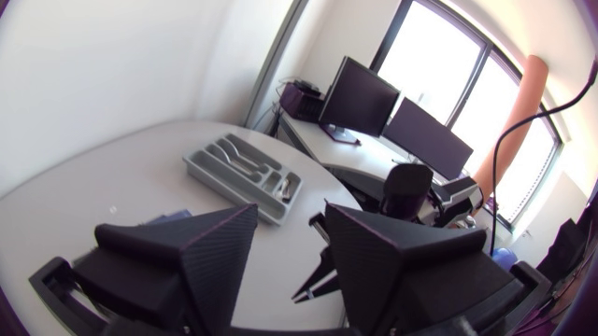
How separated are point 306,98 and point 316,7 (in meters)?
0.948

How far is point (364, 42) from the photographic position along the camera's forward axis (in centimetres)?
192.1

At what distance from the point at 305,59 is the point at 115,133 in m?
1.940

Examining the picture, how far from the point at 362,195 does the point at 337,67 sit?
4.954 feet

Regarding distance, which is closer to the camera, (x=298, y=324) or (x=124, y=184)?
(x=298, y=324)

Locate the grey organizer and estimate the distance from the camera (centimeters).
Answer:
(242, 173), 71.0 centimeters

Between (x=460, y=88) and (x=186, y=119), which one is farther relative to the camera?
(x=460, y=88)

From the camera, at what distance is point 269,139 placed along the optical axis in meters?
1.054

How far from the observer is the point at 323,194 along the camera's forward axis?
0.836 metres

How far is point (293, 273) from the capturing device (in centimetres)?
47.4

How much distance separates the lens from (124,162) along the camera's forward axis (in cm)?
51.1

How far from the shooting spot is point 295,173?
886 millimetres

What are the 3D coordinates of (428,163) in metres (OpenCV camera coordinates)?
(1.235, 0.102, 1.608)

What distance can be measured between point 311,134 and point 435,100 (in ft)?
5.655

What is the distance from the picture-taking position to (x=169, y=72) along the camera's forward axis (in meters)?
0.677

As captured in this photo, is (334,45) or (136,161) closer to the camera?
(136,161)

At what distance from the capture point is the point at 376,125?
1576 mm

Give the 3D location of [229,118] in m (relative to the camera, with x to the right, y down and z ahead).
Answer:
(-0.398, -0.225, 1.338)
